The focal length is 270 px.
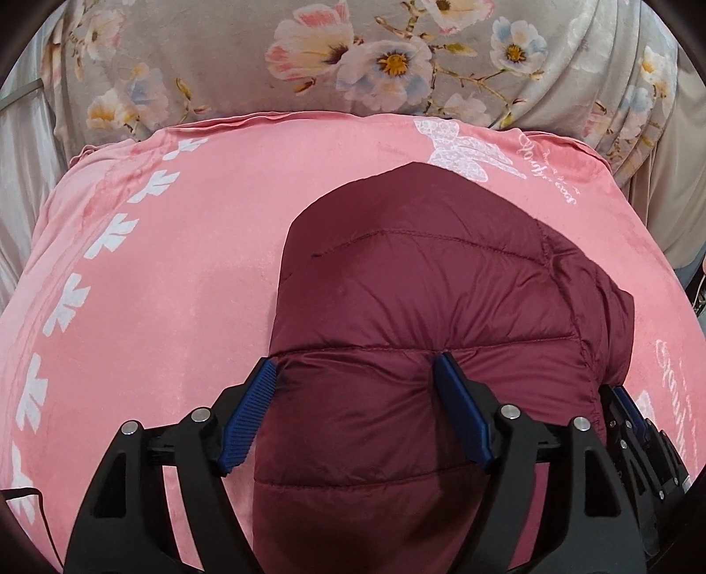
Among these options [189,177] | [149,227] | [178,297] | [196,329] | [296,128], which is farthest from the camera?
[296,128]

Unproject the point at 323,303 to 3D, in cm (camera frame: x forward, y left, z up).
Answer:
(12.1, 1.3, -0.7)

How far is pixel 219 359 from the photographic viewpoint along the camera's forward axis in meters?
0.194

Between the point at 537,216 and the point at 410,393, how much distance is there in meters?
0.364

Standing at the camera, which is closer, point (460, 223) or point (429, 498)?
point (429, 498)

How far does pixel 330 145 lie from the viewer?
429mm

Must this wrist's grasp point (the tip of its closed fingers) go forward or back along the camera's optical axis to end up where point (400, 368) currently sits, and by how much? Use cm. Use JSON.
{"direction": "back", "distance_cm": 2.5}

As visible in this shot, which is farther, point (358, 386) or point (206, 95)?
point (206, 95)

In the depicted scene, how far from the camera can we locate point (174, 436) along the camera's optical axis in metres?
0.062

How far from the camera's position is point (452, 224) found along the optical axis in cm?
13.8

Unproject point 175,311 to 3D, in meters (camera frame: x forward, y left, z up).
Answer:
(0.226, 0.174, -0.024)

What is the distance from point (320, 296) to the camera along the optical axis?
0.410 feet

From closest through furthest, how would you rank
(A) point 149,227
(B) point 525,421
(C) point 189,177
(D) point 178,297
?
(B) point 525,421 < (D) point 178,297 < (A) point 149,227 < (C) point 189,177

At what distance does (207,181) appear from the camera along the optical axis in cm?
39.1

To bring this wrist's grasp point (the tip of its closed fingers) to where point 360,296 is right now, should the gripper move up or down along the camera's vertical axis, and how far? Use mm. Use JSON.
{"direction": "up", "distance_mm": 30}

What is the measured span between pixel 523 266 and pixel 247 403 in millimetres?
157

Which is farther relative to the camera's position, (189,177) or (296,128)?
(296,128)

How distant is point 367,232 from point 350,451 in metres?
0.101

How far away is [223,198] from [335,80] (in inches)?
13.76

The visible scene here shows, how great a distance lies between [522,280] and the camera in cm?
13.3

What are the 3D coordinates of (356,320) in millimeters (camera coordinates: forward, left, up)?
(113, -1, -14)

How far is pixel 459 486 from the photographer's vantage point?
0.079 metres

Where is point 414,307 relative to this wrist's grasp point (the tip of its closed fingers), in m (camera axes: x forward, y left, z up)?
(-0.014, -0.027, 0.025)

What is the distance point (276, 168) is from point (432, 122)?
14.43 inches

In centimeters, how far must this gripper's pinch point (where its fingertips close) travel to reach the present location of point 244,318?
13.2

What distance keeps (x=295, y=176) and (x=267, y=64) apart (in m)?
0.297

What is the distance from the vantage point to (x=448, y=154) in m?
0.439
